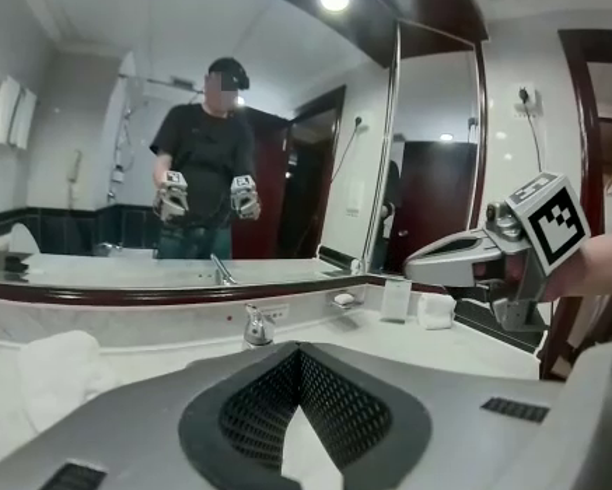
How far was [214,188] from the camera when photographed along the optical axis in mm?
949

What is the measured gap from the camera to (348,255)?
1.16m

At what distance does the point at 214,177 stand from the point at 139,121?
4.870ft

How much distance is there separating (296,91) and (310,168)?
81.0 centimetres

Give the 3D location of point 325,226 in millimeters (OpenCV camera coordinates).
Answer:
(126, -121, 1336)

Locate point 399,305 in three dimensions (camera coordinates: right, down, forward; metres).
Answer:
(0.318, 0.207, 0.672)

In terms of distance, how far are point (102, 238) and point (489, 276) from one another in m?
2.30

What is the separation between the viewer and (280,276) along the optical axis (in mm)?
926

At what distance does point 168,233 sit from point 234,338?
711mm

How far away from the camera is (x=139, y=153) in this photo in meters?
1.56

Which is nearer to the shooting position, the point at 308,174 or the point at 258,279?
the point at 258,279

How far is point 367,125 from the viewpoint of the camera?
1051mm

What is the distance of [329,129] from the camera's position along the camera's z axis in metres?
1.38

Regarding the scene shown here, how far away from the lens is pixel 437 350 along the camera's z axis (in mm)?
520

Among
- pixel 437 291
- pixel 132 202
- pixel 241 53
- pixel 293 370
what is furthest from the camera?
pixel 132 202

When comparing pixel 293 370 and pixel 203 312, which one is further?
pixel 203 312

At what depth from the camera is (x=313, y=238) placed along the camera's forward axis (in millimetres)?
1456

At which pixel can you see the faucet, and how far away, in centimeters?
(259, 328), 36.4 centimeters
